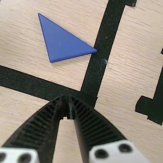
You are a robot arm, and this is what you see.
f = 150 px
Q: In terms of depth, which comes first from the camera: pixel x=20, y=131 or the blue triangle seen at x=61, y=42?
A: pixel x=20, y=131
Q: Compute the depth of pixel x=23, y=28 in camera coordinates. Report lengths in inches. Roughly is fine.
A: approximately 6 inches
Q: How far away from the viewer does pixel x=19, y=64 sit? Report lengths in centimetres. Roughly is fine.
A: approximately 15 centimetres
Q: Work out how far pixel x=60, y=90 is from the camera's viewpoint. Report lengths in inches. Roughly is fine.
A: approximately 6 inches
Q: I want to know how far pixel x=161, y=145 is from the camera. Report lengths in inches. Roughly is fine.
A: approximately 7 inches
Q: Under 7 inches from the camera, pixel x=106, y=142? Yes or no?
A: yes
